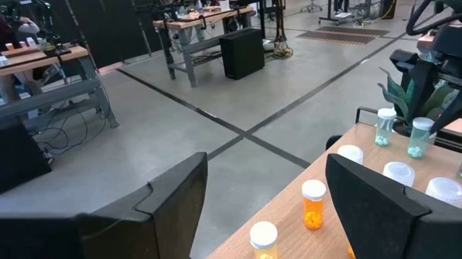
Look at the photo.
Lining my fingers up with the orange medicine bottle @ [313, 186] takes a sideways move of 62 mm to the right.
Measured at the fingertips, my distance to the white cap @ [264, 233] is 157 mm.
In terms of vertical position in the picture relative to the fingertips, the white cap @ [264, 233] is further down.
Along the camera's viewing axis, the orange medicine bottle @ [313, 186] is 282 mm out.
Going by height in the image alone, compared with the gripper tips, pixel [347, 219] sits lower.
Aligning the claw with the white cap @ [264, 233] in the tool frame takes 4 mm to the right and 127 mm down.
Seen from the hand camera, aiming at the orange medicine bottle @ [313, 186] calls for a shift down.
